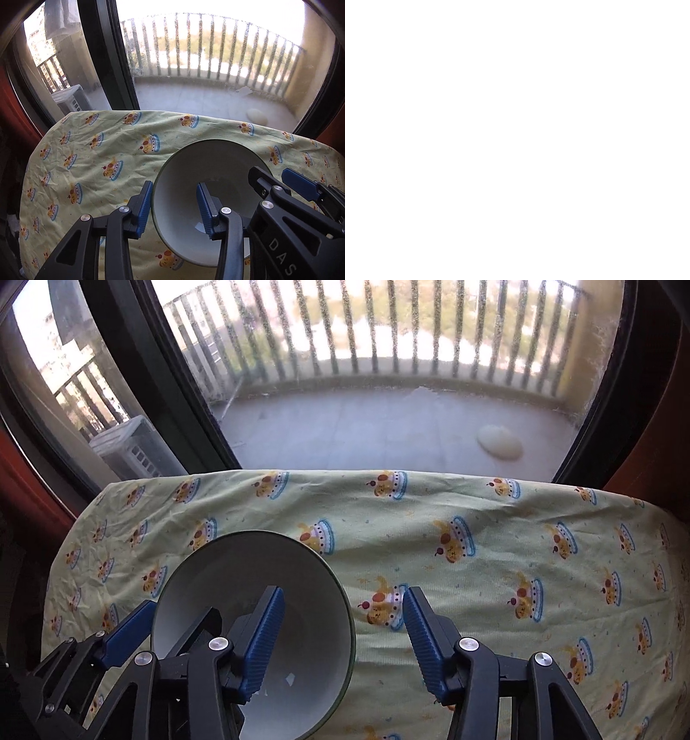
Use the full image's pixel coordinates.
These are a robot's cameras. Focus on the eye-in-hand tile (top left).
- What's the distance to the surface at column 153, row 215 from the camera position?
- 4.0 in
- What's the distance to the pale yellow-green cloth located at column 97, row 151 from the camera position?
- 8.7 in
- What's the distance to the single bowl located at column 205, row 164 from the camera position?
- 5.6 in
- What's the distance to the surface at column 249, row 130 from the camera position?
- 9.1 in
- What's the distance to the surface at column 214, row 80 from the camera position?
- 14.6 in
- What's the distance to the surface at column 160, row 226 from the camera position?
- 3.8 in
